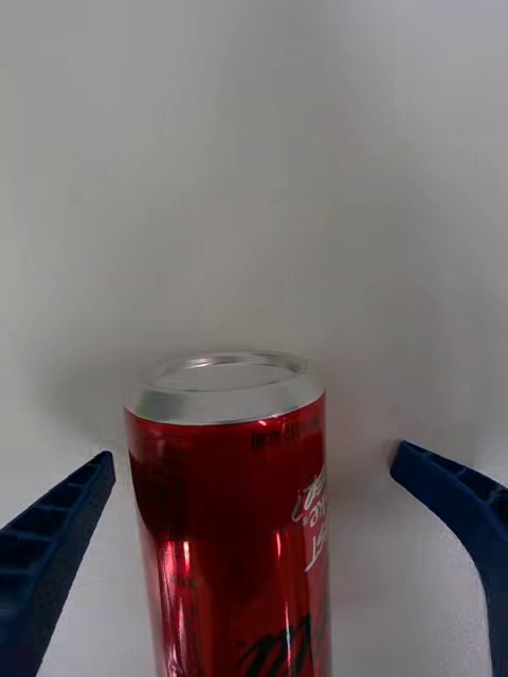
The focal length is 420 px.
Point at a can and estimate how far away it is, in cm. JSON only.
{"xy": [230, 480], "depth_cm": 8.8}
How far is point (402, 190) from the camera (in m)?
0.117
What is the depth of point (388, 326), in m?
0.124
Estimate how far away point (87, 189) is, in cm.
13.3
